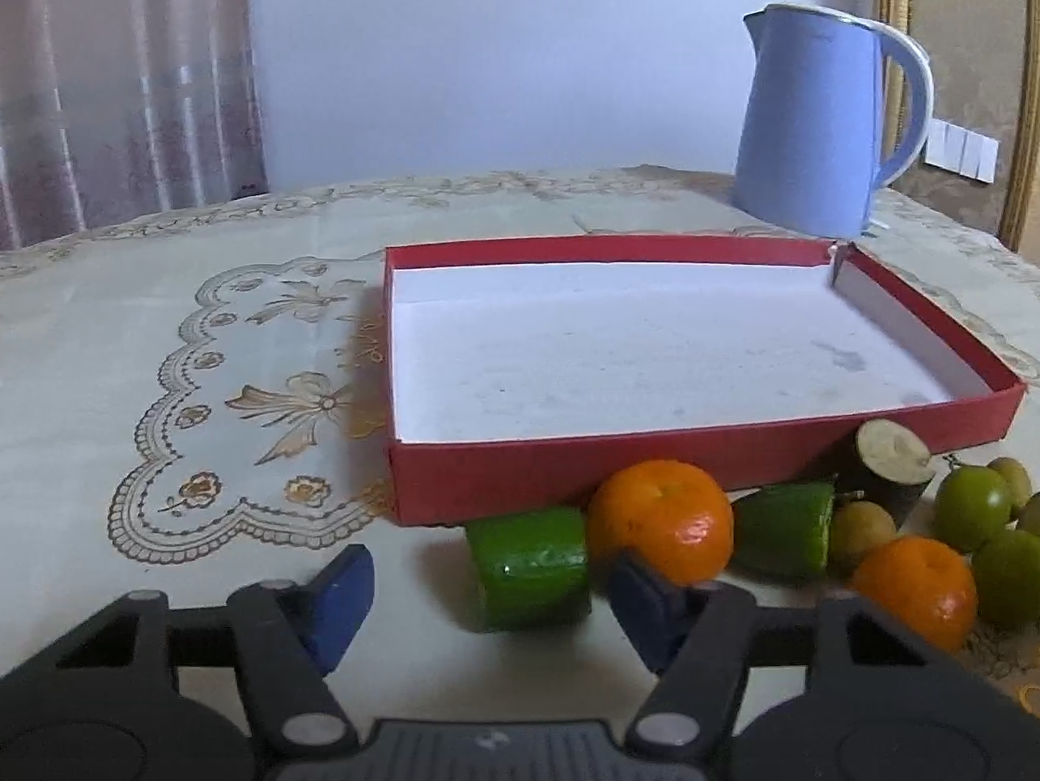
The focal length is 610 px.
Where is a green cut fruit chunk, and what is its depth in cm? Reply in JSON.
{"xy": [533, 578], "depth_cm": 15.3}
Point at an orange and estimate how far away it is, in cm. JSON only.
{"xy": [664, 509], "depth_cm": 16.6}
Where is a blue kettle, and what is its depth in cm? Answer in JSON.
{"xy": [808, 172], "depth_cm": 49.4}
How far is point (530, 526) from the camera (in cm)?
16.4
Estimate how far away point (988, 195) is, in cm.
81.7
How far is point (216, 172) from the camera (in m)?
1.14
